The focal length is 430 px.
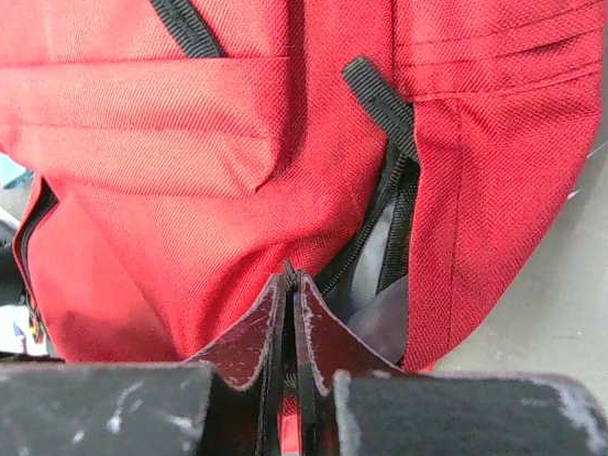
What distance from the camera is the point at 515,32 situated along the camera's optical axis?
0.12 m

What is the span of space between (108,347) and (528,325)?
244 mm

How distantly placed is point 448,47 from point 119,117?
0.409 ft

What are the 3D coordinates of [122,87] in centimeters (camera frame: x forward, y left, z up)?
(16.5, 7.0, 5.4)

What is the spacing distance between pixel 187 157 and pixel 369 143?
68mm

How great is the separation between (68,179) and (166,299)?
0.255 feet

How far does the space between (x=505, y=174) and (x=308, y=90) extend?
7.0 centimetres

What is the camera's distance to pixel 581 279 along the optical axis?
14.8 cm

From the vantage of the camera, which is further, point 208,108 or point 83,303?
point 83,303

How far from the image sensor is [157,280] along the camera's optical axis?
8.72 inches

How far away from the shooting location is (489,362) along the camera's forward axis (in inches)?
6.75

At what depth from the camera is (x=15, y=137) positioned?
0.23m

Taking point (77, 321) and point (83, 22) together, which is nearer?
point (83, 22)

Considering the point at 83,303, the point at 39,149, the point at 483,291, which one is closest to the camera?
the point at 483,291

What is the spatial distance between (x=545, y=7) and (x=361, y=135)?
6.5 centimetres

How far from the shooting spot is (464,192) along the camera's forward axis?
138mm

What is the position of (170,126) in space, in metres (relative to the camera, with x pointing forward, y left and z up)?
(0.160, 0.050, 0.038)

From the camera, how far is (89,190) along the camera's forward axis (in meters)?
0.23

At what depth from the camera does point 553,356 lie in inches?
6.16

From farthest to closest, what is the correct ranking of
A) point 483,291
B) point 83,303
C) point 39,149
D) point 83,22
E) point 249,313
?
point 83,303, point 39,149, point 83,22, point 483,291, point 249,313

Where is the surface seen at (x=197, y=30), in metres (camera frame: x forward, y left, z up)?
(0.143, 0.036, 0.066)

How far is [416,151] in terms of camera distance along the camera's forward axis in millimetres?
145
